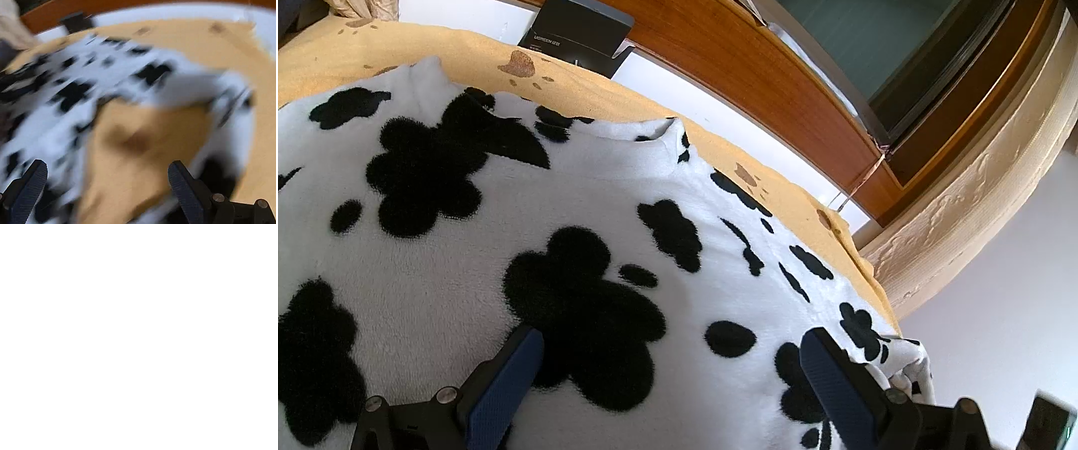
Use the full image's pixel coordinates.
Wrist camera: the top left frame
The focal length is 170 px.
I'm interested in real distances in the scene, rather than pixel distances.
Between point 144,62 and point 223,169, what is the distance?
0.222m

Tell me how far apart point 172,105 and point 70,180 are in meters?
0.164

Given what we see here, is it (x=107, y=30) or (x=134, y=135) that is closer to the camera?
(x=134, y=135)

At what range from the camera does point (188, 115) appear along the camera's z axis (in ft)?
0.731

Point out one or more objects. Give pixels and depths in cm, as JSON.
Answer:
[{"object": "tan towel", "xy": [133, 150], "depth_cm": 20.5}]

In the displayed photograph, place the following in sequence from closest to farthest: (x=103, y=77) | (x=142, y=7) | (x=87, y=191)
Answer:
(x=87, y=191), (x=103, y=77), (x=142, y=7)

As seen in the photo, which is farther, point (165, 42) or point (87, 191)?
point (165, 42)

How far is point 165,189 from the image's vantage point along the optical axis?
167 mm

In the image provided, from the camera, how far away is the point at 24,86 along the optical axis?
1.138 ft

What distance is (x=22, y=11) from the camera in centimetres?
54.1

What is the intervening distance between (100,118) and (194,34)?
0.953ft

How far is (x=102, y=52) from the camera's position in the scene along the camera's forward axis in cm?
35.3

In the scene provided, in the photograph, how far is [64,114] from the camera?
0.818 ft

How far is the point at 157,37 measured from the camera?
37.5 cm

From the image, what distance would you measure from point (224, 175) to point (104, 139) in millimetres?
149

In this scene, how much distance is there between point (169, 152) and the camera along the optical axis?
0.640 ft

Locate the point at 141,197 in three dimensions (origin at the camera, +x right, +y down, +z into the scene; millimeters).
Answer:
(7, 89, 166)

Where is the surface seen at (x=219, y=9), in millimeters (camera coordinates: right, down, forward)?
(248, -288, 391)
